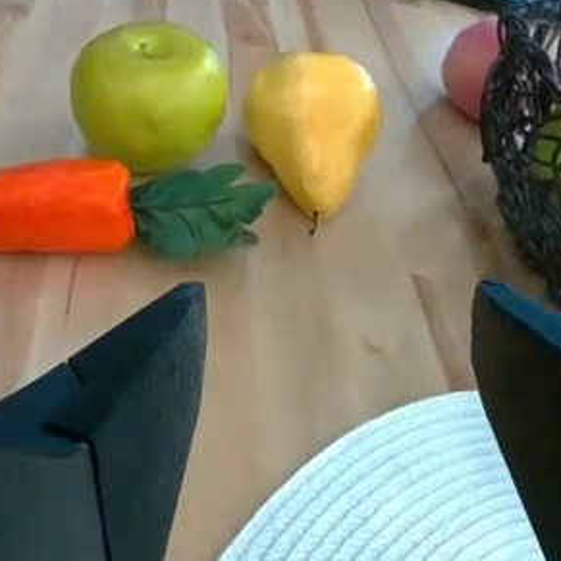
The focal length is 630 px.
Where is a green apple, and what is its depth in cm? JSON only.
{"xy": [149, 78], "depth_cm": 29.2}
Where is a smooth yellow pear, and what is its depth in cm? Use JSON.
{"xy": [311, 101], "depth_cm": 32.9}
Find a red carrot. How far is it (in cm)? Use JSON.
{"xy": [62, 205], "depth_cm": 25.4}
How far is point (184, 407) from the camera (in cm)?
9.1
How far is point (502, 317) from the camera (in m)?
0.09
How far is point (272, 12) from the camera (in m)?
0.53
